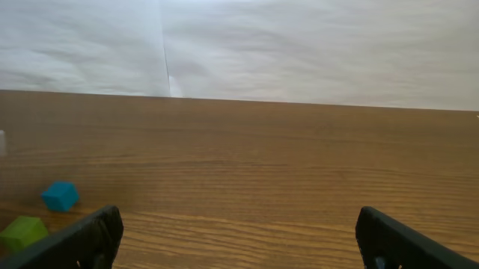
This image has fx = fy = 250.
Q1. Turning the camera which way, left or right, would succeed in moving the small blue cube @ (60, 197) toward the centre of the frame? Format: JSON
A1. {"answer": "left"}

Q2. If the image were flipped top to bottom before planning, on which side, left or right, would the green cube @ (25, 231) appear? Format: JSON
A2. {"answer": "left"}

Q3. If someone wants to set a spoon beside the green cube @ (25, 231) on the same side as the gripper, which side, left or right, in the camera's view should they use? Format: JSON
A3. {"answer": "right"}

